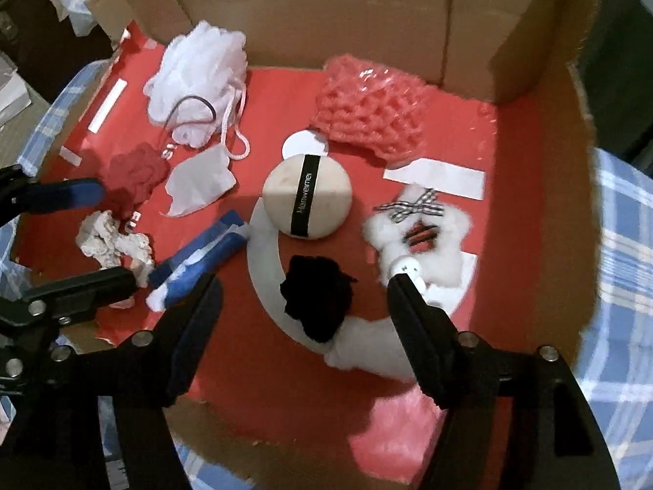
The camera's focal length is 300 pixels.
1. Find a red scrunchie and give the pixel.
column 133, row 173
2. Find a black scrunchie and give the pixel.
column 315, row 300
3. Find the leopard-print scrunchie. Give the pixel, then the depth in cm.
I don't see any leopard-print scrunchie in this image.
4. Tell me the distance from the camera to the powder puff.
That's 17.4 centimetres.
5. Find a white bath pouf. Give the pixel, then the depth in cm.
column 197, row 80, 17.8 centimetres
